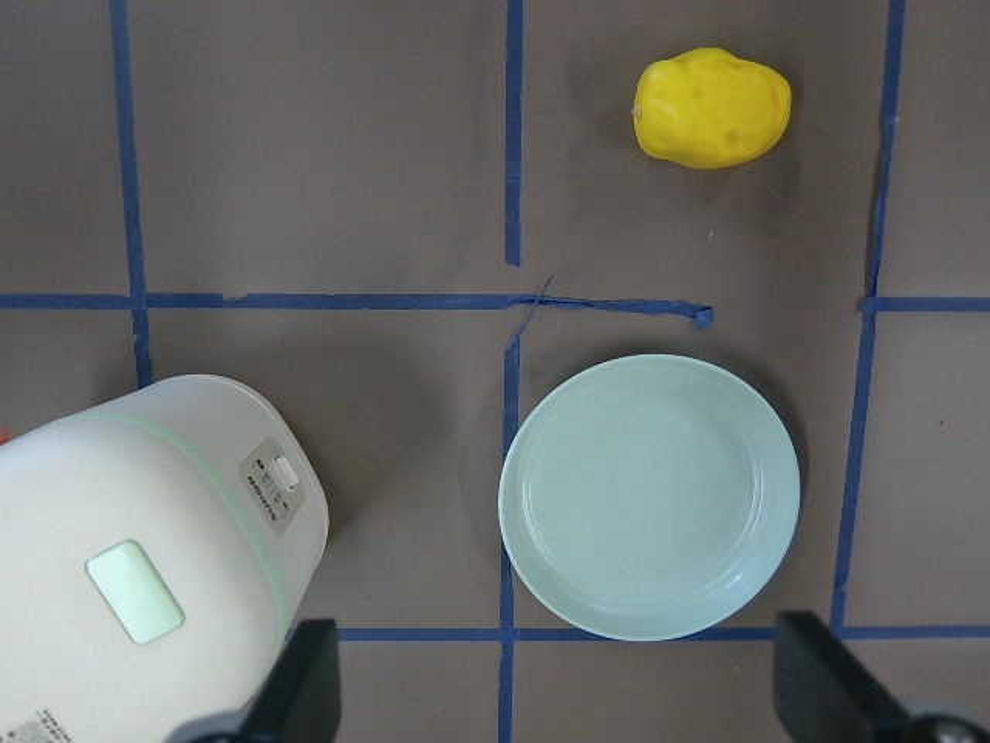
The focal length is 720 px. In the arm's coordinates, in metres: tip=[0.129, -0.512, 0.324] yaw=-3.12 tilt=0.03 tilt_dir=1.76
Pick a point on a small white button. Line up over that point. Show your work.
Small white button: at (286, 471)
Spot straight below the gripper: (515, 397)
Error right in the image ≈ -0.134 m
Error up in the image ≈ -0.028 m
Image right, in the arm's axes = (cos(yaw), sin(yaw)) = (cos(-3.12), sin(-3.12)) = (-1.000, -0.022)
Image up, in the arm's axes = (-sin(yaw), cos(yaw)) = (0.022, -1.000)
Move = error right × image right + error up × image up = -0.134 × (-1.000, -0.022) + (-0.028) × (0.022, -1.000) = (0.133, 0.031) m
Target = tip + move = (0.129, -0.512) + (0.133, 0.031) = (0.262, -0.481) m
Length of the move = √(0.133² + 0.031²) = 0.137 m
Lined up already (within 0.02 m)? 0.137 ≥ 0.02, so no
